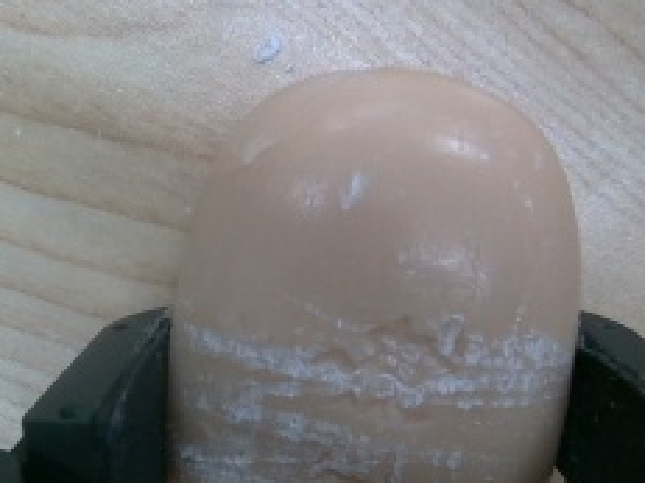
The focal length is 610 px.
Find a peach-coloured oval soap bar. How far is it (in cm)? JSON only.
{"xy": [372, 330], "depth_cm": 7.4}
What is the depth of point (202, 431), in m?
0.081
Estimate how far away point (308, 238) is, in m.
0.073
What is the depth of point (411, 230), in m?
0.072
